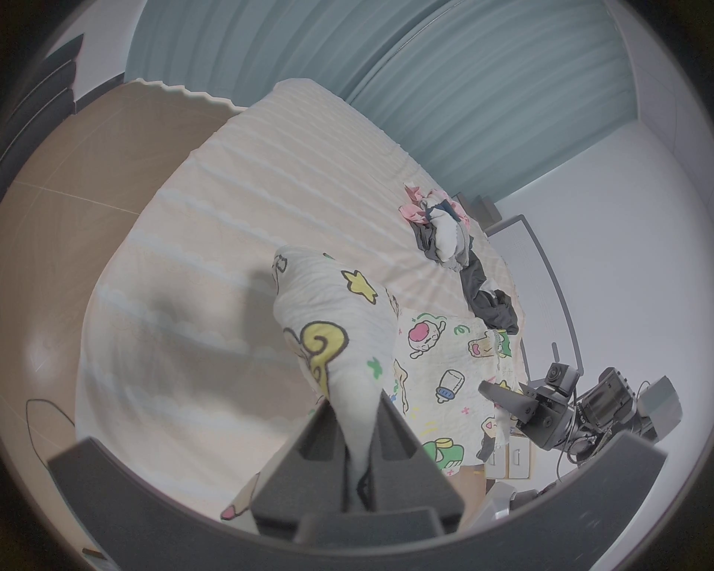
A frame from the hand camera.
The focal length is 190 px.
Which of the surface at <470, 383> or the surface at <322, 212> is the shorter distance from the camera? -> the surface at <470, 383>
what is distance of the surface at <394, 231> to the camera
Round it. Don't use digits. -> forty-nine centimetres
Let me know the depth of the surface at <262, 259>. Round it. Don't use digits. -> twenty-four centimetres
How far from the surface at <262, 259> is the surface at <470, 383>? Round it. Don't use digits. -> twenty-nine centimetres
Distance between the surface at <493, 389> and the surface at <322, 212> please
Round it. Don't use digits. -> thirty-seven centimetres
How far back from the lens is the surface at <493, 389>? Round it. Don't use digits. -> sixteen centimetres
Which is further off, the surface at <502, 237> or the surface at <381, 231>? -> the surface at <502, 237>
